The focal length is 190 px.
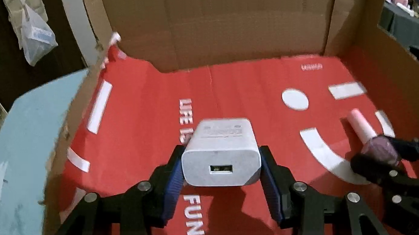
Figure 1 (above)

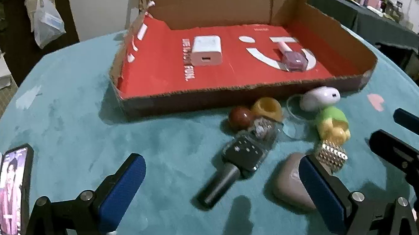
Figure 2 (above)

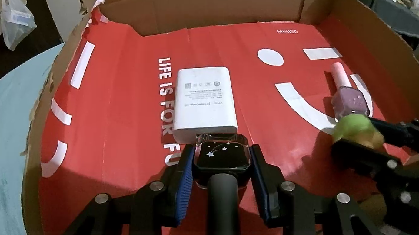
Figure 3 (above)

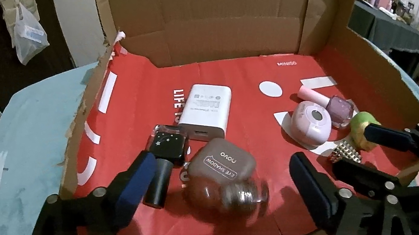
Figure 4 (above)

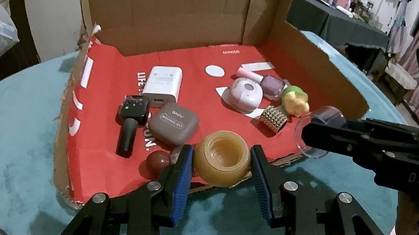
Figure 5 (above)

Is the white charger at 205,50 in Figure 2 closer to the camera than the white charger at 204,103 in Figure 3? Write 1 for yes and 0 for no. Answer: 0
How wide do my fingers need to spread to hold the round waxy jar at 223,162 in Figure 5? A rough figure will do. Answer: 3cm.
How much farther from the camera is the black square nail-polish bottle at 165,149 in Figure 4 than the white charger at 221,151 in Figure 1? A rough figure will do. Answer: 5cm.
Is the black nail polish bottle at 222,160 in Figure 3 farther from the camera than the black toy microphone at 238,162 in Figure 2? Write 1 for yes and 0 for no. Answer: 0
